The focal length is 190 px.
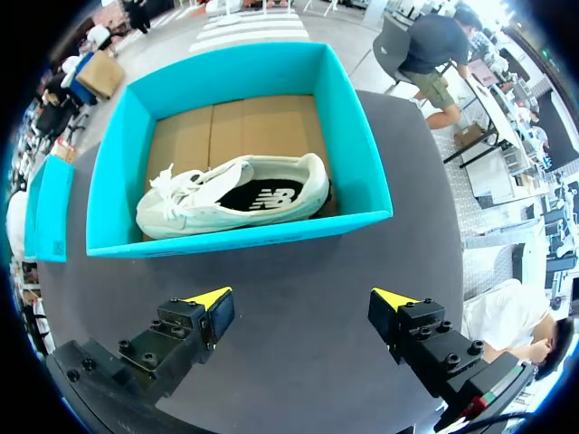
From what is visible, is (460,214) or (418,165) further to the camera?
(460,214)

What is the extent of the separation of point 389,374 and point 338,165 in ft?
1.390

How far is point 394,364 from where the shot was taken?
0.274 m

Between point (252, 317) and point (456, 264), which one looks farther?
point (456, 264)

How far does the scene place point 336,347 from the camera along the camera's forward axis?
10.73 inches

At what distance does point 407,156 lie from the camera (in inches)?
13.85

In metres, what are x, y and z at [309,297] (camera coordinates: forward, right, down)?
(0.282, 0.012, 0.117)

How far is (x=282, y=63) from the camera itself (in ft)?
0.798

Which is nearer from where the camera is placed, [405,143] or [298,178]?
[298,178]

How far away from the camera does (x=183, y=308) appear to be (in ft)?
0.216

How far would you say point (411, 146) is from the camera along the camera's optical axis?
35.9 cm

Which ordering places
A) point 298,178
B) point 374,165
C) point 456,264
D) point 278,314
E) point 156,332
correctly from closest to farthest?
point 156,332 → point 374,165 → point 298,178 → point 278,314 → point 456,264

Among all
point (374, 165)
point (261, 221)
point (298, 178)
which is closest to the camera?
point (374, 165)

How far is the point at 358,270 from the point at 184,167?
35.2 centimetres

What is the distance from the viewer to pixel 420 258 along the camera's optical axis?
1.043 ft

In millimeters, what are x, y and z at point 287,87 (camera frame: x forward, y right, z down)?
(306, -29, -266)

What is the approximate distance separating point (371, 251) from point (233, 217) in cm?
22.9

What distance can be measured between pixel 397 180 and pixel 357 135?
7.29 inches

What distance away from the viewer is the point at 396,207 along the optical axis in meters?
0.327

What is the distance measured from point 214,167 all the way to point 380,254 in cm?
32.1

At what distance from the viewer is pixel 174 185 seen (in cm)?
19.9

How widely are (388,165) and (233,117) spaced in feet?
1.040

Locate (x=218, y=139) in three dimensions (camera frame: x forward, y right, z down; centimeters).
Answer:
(29.8, -15.1, -15.0)
